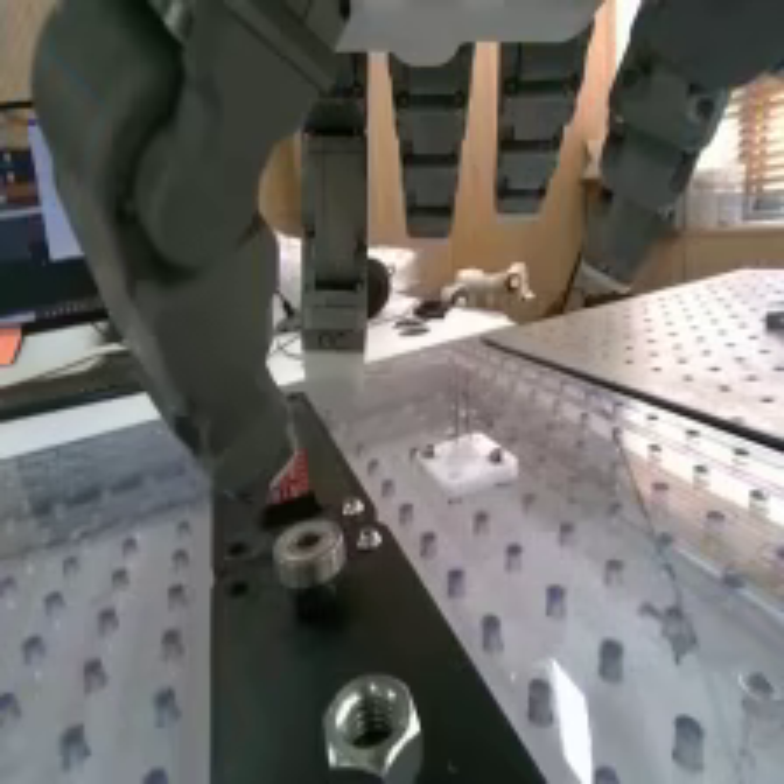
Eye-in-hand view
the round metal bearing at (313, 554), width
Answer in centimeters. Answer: 2.2 cm
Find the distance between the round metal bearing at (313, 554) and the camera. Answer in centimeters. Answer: 14.9 cm
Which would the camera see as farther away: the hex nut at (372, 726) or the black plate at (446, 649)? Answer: The black plate
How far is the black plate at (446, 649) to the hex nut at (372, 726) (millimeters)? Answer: 38 mm
